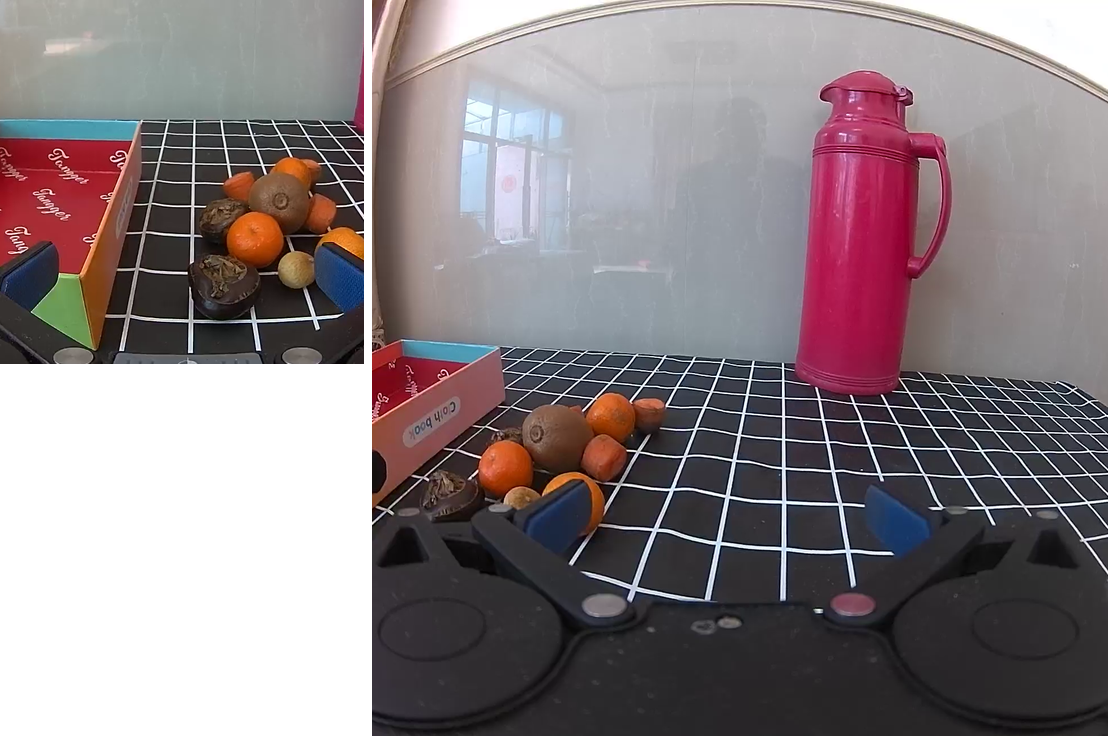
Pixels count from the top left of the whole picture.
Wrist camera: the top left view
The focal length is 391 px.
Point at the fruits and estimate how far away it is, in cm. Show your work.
Location: (268, 222)
Edge pixels: (230, 226), (281, 250)
Span in pixels = √((281 - 230)² + (250 - 226)²) = 56 px
Physical span ≈ 3.7 cm
Depth = focal length × physical span / span in pixels = 391 × 3.7 / 56 = 25.8 cm
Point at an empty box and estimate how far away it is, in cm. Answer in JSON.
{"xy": [1, 208], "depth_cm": 31.5}
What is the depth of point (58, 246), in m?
0.273
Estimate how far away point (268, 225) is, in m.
0.249
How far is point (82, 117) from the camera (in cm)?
60.0
